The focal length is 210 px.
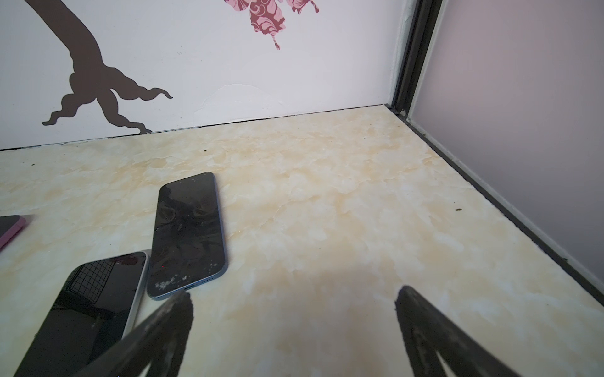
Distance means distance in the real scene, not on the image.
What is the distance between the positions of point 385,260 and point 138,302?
0.736 ft

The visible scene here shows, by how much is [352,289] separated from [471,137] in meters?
0.30

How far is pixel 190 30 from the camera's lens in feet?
1.24

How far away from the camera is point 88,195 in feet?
0.96

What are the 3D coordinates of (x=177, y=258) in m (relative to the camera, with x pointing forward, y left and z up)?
(0.207, 0.112, -0.073)

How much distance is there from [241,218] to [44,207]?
0.884ft

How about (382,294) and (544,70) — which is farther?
(544,70)

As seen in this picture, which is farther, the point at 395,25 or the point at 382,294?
the point at 395,25

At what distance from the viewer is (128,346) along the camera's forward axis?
6.4 centimetres

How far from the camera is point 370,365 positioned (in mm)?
146

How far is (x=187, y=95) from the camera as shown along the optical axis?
0.43 meters

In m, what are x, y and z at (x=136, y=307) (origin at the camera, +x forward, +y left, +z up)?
(0.181, 0.133, -0.103)

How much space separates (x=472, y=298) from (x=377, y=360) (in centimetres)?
9.4

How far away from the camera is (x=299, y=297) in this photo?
180 mm

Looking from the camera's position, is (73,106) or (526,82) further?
(73,106)

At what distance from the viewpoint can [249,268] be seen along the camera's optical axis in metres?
0.20

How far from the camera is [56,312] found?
0.586 ft

